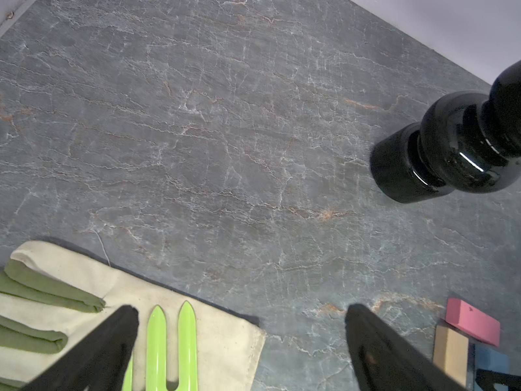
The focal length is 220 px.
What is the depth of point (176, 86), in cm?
26.8
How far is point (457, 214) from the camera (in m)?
0.313
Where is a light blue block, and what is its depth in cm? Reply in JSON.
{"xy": [491, 360], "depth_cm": 23.5}
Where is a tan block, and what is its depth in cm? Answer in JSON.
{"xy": [450, 342], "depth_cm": 24.6}
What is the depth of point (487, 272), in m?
0.300
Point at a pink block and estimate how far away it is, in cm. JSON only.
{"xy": [463, 315], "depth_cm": 25.9}
